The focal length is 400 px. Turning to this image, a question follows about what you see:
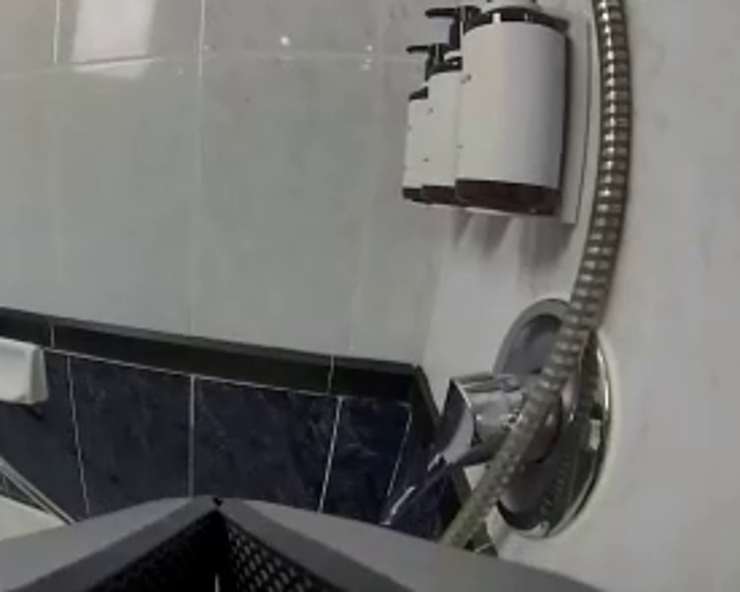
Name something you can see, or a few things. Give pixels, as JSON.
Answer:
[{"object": "shower hose", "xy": [604, 130]}]

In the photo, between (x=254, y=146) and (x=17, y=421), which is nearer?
(x=254, y=146)

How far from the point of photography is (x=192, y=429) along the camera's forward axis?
602 millimetres

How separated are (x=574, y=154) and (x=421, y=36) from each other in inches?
13.64

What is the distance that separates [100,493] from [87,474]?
0.05 meters

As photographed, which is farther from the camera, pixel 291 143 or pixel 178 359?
pixel 178 359

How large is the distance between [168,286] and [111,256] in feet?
0.33

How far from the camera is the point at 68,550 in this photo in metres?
0.06

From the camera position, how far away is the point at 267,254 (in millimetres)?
538

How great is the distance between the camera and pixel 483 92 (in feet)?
0.76

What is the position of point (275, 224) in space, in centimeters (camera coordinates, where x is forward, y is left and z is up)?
(52.9, 12.2, 9.6)

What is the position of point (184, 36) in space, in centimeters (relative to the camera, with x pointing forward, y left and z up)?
(44.9, 22.5, 35.5)

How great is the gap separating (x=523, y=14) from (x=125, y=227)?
0.53m

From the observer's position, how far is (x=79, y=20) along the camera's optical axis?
41.7 cm

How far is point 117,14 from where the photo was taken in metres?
0.43

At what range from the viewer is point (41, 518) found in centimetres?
62.8

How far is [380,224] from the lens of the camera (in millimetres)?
543

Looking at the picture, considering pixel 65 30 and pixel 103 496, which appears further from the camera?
pixel 103 496
